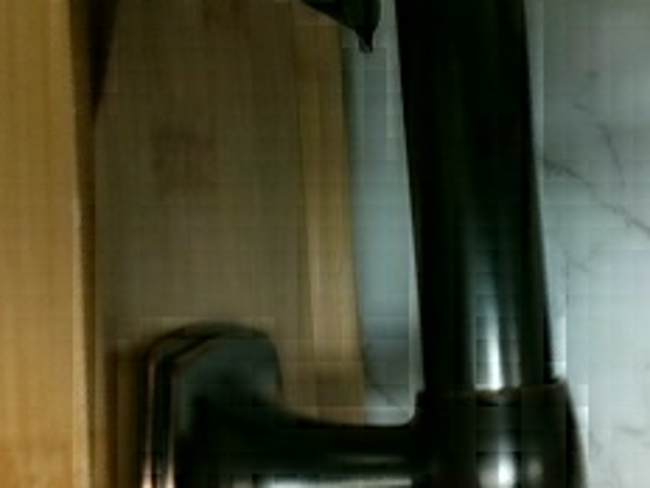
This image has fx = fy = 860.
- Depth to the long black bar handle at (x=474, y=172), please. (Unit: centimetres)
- 13.5 centimeters.
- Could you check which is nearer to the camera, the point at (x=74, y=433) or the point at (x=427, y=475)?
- The point at (x=74, y=433).
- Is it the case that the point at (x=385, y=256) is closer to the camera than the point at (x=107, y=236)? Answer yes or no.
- No.
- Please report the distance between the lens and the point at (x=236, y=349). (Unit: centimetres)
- 15.1 centimeters.
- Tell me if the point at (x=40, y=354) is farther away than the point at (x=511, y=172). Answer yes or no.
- No.
